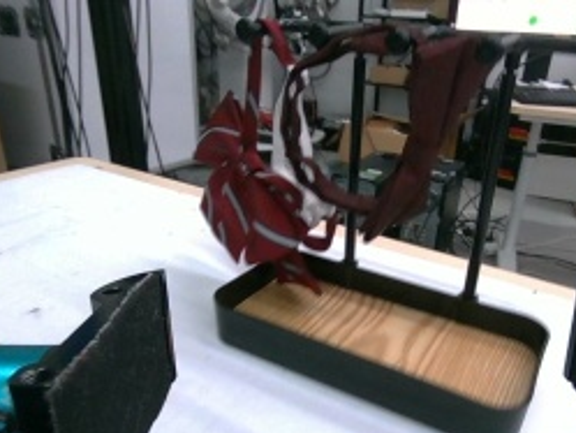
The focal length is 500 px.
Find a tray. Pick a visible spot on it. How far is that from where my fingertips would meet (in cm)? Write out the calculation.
Where the fingertips would meet: at (356, 306), depth ≈ 11.2 cm
Tray: at (419, 350), depth ≈ 31.8 cm
Forward = object depth − fingertip depth = 31.8 − 11.2 = 20.6 cm
Right of the fingertips ≈ 5.6 cm
Down from the fingertips ≈ 4.0 cm
Distance = √(forward² + right² + down²) = √(20.6² + 5.6² + 4.0²) = 21.7 cm
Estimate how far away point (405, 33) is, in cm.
24.6
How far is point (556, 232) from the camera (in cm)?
221.8
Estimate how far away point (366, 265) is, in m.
0.438
